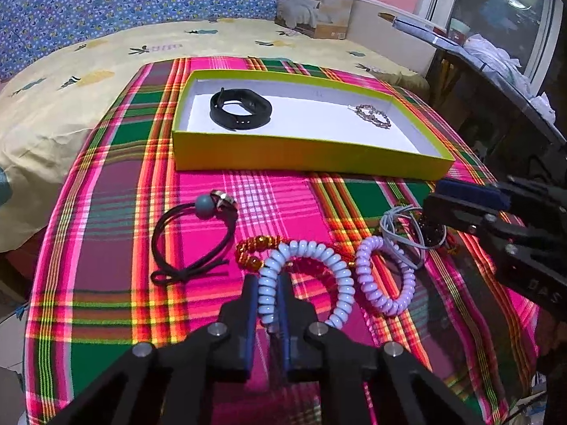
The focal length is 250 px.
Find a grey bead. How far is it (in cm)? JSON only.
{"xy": [204, 205], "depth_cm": 14.7}
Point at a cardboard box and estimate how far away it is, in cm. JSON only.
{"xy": [325, 15], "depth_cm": 103.3}
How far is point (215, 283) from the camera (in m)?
0.126
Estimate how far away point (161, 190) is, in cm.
15.9
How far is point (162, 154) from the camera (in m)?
0.183
